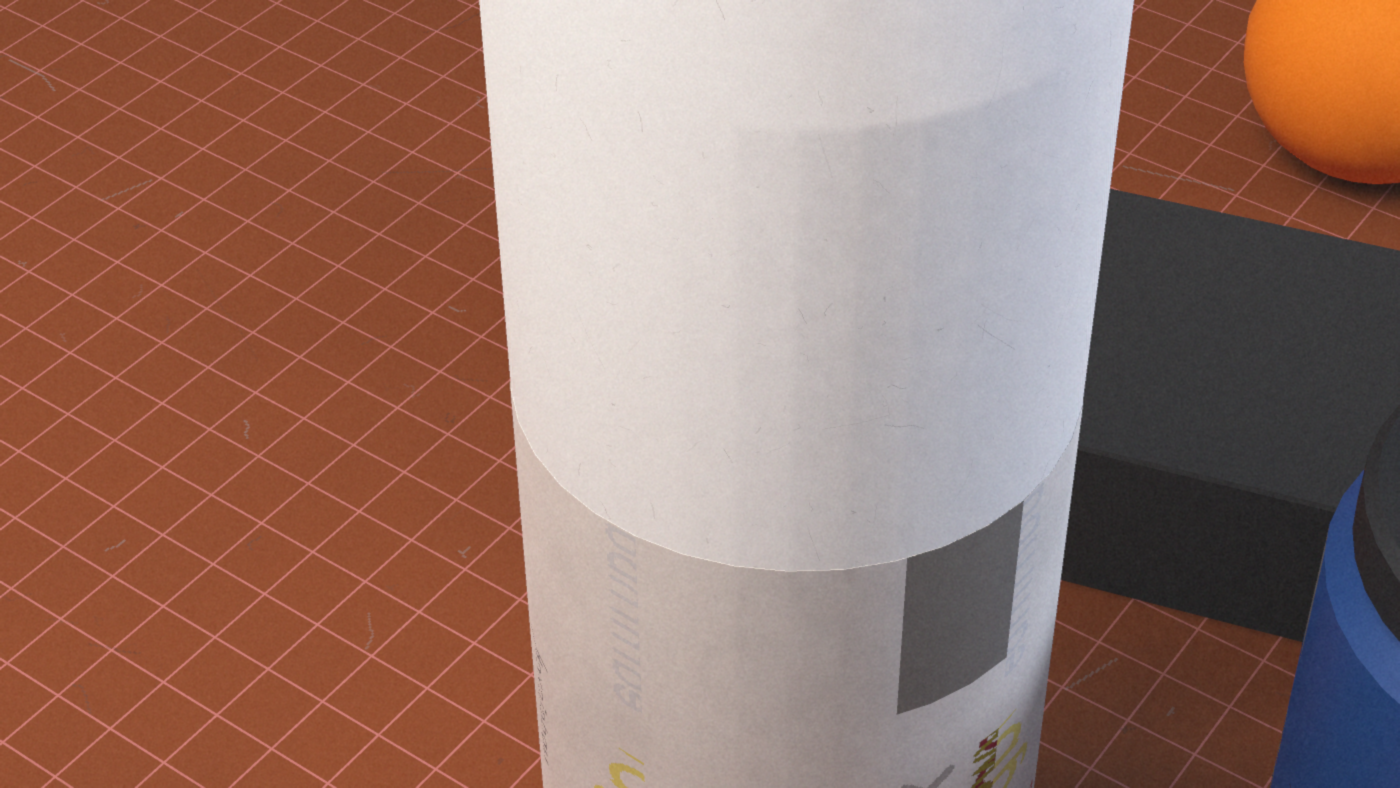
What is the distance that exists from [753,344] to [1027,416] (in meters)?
0.05

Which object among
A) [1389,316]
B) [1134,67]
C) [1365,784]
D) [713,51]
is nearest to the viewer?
[713,51]

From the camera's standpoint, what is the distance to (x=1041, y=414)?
0.36m

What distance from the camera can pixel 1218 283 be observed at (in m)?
0.57

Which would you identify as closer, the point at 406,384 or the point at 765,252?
the point at 765,252

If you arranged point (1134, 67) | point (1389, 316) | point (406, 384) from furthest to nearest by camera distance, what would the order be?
point (1134, 67) → point (406, 384) → point (1389, 316)

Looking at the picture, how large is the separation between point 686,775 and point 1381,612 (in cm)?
11.6

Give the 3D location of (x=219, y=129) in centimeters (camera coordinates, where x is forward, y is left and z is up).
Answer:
(69.2, 13.2, 7.3)

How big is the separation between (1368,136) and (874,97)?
14.38 inches

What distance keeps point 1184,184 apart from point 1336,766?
27.0 centimetres

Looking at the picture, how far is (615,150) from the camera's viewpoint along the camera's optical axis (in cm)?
31.5

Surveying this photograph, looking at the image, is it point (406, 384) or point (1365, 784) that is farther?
point (406, 384)

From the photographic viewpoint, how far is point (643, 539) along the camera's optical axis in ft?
1.18

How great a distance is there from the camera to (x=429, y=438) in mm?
601

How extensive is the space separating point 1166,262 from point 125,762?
258mm

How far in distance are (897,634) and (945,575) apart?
12 mm

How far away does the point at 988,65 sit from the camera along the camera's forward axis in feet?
1.00

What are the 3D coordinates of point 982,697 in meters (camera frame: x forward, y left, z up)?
(0.390, -0.044, -0.047)

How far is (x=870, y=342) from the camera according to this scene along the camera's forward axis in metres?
0.33

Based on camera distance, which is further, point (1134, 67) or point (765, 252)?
point (1134, 67)

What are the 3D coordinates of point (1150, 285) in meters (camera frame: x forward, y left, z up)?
(0.575, -0.103, 0.025)

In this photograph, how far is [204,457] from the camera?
0.60 metres

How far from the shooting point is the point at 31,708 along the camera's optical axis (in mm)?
540
